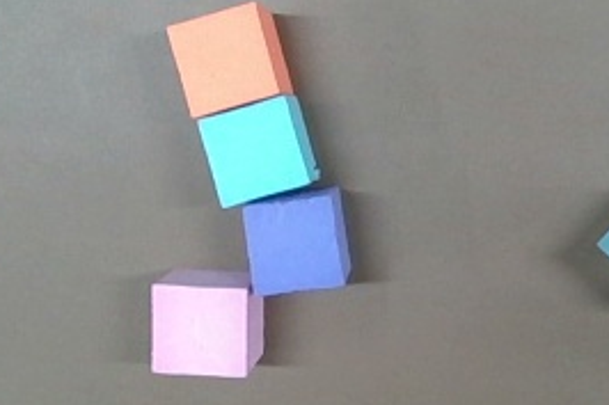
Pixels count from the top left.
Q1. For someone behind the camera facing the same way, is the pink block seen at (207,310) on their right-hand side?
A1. no

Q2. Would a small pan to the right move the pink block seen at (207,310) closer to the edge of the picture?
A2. yes

